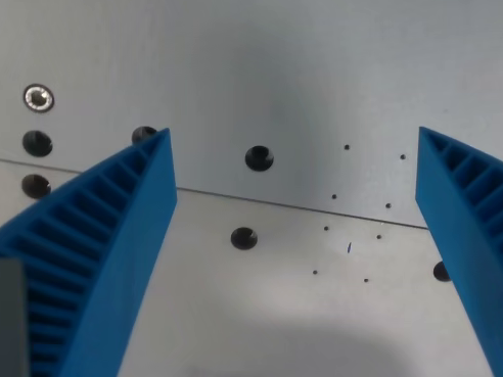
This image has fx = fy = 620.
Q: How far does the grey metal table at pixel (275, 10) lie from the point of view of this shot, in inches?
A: 13.7
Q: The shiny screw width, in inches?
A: 0.7
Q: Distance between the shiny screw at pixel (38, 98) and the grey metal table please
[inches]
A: 6.0
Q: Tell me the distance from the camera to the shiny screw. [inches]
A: 14.6
